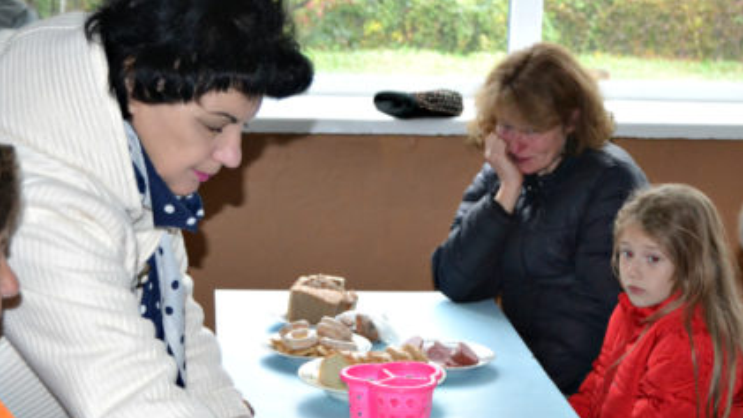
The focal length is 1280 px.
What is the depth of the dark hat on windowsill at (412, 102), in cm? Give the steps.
Edge pixels: (373, 104), (463, 103)
Actual span ≈ 28.8 cm
Span in pixels = √((463 - 373)² + (104 - 103)²) = 90 px
Distance from the camera = focal length × actual span / span in pixels = 1280 × 28.8 / 90 = 409.6 cm
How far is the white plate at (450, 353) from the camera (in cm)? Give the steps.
Edge pixels: (418, 346), (494, 352)
Actual span ≈ 16.7 cm
Span in pixels = √((494 - 418)² + (352 - 346)²) = 76 px
Distance from the camera = focal length × actual span / span in pixels = 1280 × 16.7 / 76 = 281.3 cm
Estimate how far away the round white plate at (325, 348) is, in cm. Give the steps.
Edge pixels: (266, 346), (372, 347)
Actual span ≈ 23.3 cm
Span in pixels = √((372 - 266)² + (347 - 346)²) = 106 px
Distance from the camera = focal length × actual span / span in pixels = 1280 × 23.3 / 106 = 281.4 cm
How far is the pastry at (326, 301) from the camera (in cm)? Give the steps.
Edge pixels: (288, 298), (357, 298)
Actual span ≈ 16.7 cm
Span in pixels = 357 - 288 = 69 px
Distance from the camera = focal length × actual span / span in pixels = 1280 × 16.7 / 69 = 309.8 cm
